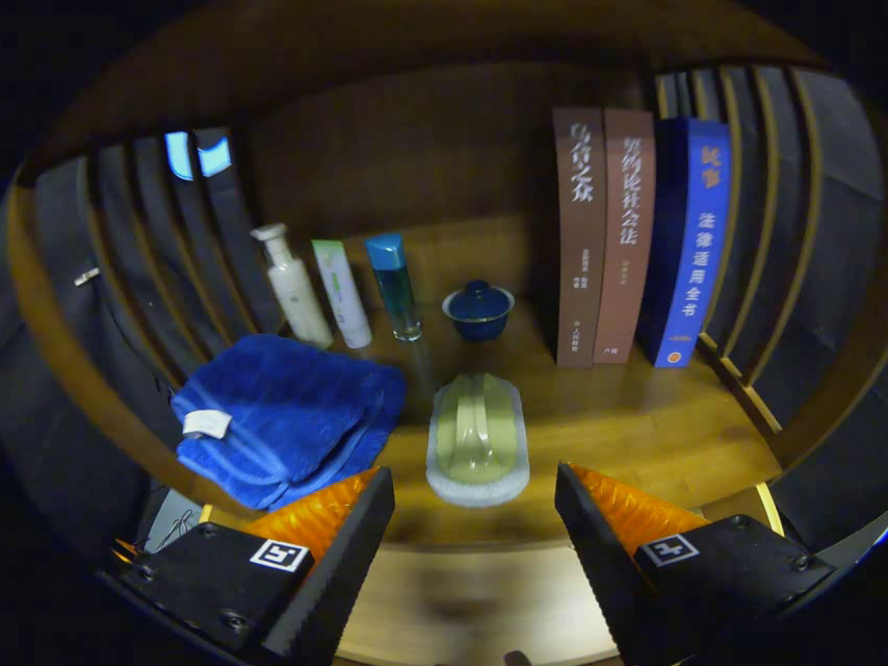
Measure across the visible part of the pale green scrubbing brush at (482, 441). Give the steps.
Physical span ~ 7.0 cm
Opposite edges: (428, 441), (526, 441)
Span in pixels = 526 - 428 = 98 px
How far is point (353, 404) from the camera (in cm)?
23.9
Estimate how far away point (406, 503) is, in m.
0.22
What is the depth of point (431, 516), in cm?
20.5
